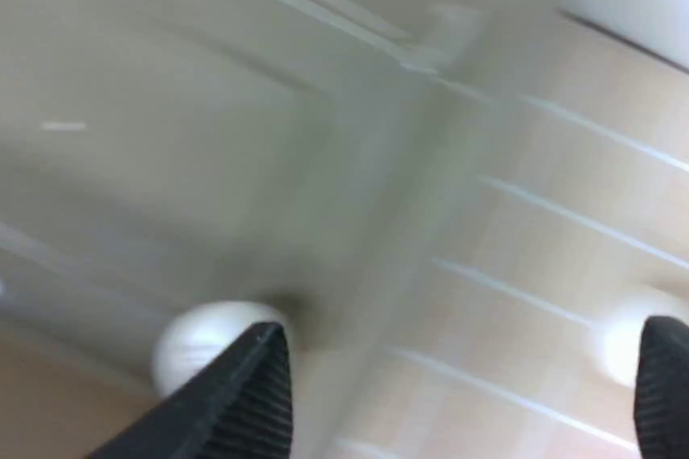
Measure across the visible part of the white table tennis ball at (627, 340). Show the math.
Real size ≈ 4.4 cm
Edge pixels: (598, 368), (674, 297)
Apparent size = √((674 − 598)² + (368 − 297)²) = 104 px
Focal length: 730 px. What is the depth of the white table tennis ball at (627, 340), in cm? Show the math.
Distance from the camera = focal length × real size / apparent size = 730 × 4.4 / 104 = 30.9 cm
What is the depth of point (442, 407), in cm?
29.1
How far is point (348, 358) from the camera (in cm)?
28.8
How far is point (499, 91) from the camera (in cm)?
30.7
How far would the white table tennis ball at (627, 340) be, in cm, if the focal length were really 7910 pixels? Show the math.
Distance from the camera = focal length × real size / apparent size = 7910 × 4.4 / 104 = 334.7 cm
